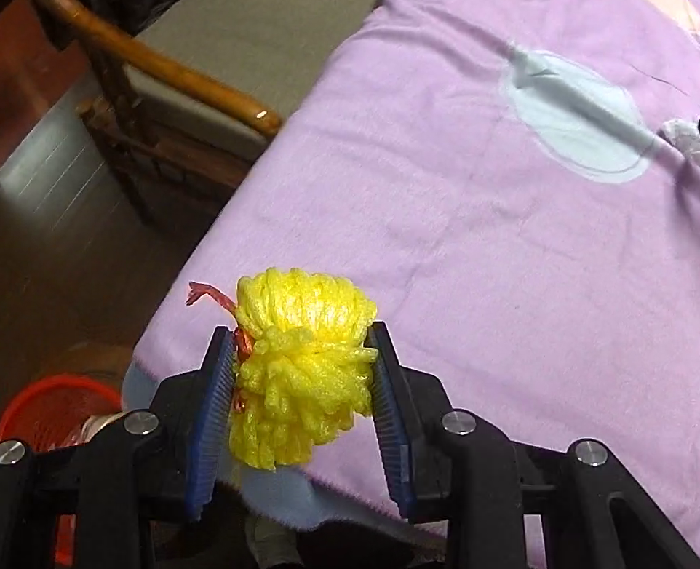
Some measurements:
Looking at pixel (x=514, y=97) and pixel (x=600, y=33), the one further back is pixel (x=600, y=33).
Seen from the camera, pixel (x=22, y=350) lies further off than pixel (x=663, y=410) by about 688 millimetres.
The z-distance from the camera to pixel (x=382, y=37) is 323 millimetres.
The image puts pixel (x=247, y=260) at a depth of 252 millimetres.
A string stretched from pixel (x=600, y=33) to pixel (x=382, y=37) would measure 264 millimetres.
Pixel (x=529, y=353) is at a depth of 253 millimetres.
